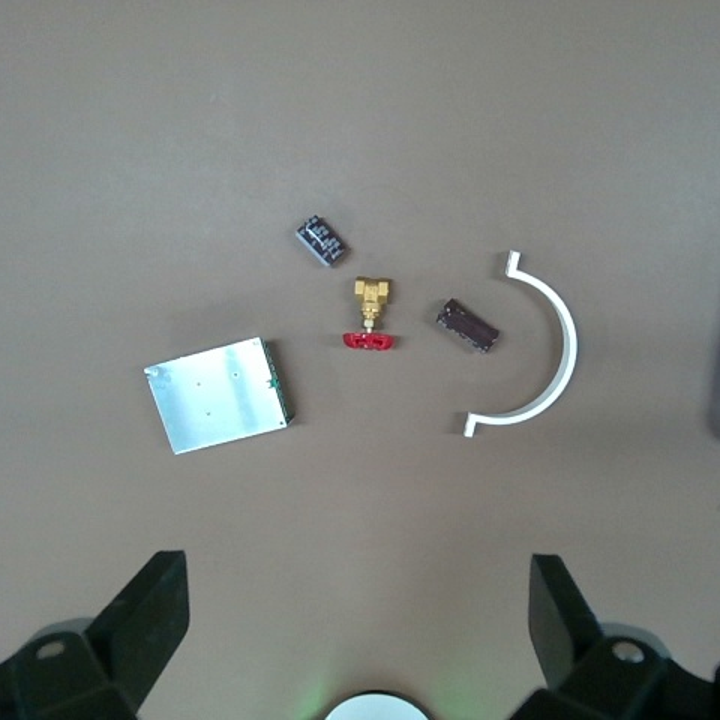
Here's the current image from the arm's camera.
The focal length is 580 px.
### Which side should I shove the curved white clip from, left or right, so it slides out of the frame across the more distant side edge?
right

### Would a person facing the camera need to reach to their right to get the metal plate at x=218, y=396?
yes

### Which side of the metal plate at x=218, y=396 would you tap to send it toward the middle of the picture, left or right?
left

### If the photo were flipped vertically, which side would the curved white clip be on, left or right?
right

